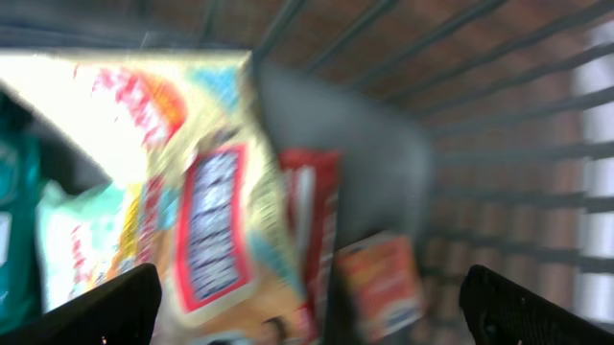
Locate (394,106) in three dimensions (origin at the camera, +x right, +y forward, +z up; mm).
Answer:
(72, 262, 56)

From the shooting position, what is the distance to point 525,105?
20.1cm

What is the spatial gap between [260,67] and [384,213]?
0.163 meters

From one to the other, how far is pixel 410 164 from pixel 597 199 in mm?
139

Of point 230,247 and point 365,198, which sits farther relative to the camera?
point 365,198

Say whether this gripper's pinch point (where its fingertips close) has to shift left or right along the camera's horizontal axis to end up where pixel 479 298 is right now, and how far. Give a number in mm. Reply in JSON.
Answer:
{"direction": "right", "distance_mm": 49}

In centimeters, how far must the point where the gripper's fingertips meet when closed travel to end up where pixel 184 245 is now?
10.3

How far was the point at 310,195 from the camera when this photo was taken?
0.243 metres

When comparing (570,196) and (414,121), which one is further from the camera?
(414,121)

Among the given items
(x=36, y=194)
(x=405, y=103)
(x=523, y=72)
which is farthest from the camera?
(x=405, y=103)

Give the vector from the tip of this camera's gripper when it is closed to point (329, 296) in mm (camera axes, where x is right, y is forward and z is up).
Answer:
(18, 158, -67)

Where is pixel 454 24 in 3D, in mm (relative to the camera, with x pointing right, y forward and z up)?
(72, 154, 74)

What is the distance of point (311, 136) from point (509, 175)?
0.150m

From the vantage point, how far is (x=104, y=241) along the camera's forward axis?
0.540 feet

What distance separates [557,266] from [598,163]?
0.216 ft

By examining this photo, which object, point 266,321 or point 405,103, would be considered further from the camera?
point 405,103

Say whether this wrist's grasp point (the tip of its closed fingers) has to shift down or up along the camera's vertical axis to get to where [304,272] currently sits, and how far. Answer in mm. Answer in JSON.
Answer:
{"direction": "down", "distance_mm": 41}

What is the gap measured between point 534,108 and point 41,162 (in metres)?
0.299

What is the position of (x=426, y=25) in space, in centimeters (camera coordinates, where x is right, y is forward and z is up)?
(6.0, 15.8, 7.6)

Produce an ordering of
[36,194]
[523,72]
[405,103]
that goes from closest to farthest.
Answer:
[36,194] → [523,72] → [405,103]

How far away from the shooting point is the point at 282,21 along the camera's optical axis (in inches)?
6.87

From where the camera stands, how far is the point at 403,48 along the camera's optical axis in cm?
18.1

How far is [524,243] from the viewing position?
0.208 metres

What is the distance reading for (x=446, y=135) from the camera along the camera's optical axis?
267mm

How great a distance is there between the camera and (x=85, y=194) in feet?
0.600

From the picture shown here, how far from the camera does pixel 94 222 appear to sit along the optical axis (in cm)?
16.5

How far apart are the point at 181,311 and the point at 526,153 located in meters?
0.240
